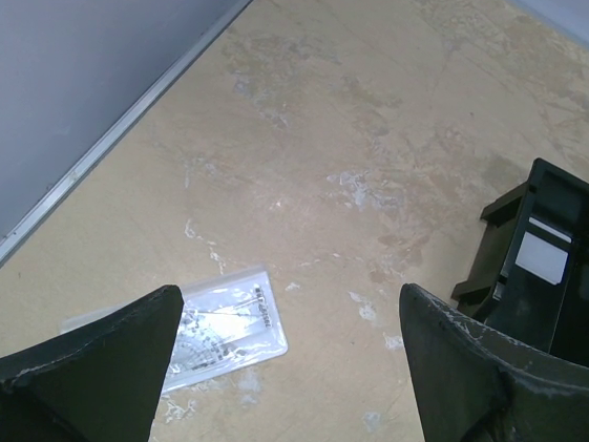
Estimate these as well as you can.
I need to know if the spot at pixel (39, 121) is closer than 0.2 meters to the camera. No.
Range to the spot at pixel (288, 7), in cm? 47.2 centimeters.
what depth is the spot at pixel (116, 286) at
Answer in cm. 36.0 centimeters.
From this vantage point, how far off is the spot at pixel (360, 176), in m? 0.416 meters.
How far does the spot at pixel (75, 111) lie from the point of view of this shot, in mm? 378 millimeters.
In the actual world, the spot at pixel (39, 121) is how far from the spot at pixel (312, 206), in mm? 247 millimeters.
